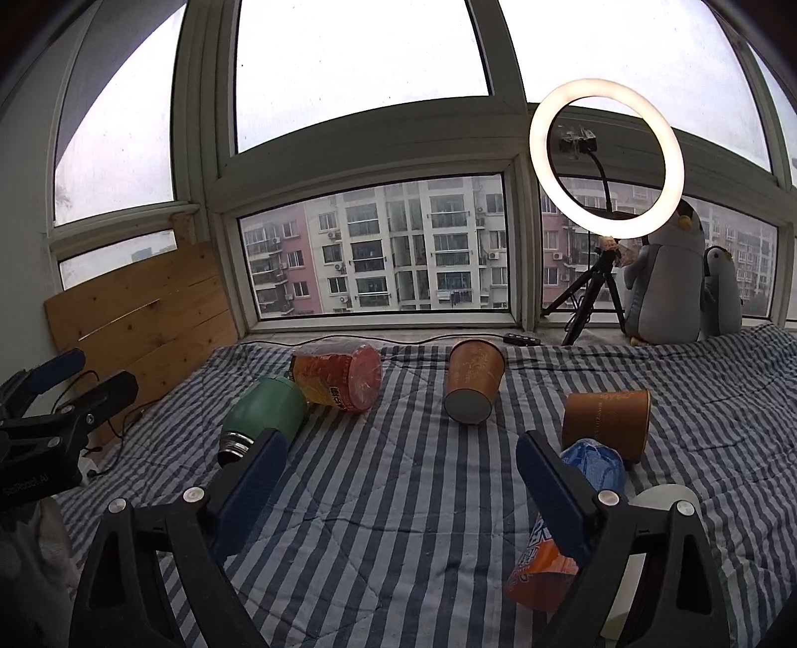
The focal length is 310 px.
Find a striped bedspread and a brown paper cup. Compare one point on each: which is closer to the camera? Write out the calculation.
Striped bedspread: at (394, 534), depth ≈ 21.8 cm
Brown paper cup: at (477, 363), depth ≈ 34.2 cm
Depths: 21.8 < 34.2
Closer to the camera: striped bedspread
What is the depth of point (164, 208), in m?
0.491
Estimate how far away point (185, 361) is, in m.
0.559
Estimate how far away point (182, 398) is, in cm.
44.9
